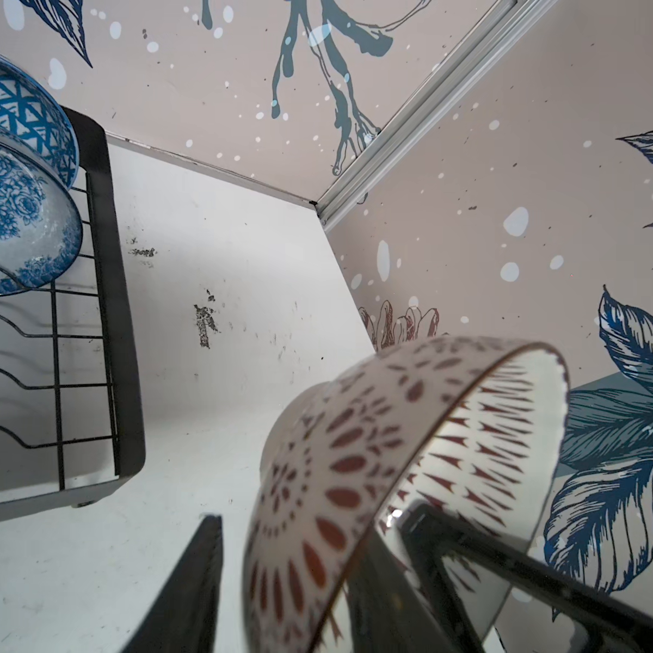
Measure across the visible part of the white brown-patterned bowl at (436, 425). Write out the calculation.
Real size ≈ 9.9 cm
Edges: (242, 580), (566, 378)
Size in pixels = sqrt((566 - 242)^2 + (580 - 378)^2) = 382 px
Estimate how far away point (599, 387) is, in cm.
42.0
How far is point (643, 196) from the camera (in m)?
0.393
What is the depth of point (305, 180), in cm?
64.9
